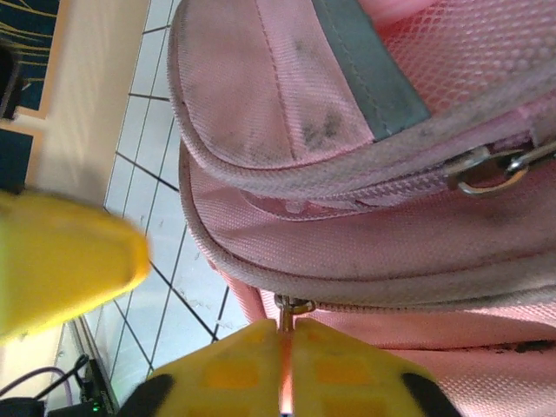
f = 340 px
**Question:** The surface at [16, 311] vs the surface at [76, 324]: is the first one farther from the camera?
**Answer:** no

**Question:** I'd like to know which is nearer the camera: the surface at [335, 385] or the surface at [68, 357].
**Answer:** the surface at [335, 385]

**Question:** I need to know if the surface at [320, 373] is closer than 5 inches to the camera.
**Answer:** yes

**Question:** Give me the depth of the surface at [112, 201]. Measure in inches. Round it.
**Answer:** approximately 22 inches

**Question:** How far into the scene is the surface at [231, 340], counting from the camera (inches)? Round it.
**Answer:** approximately 3 inches

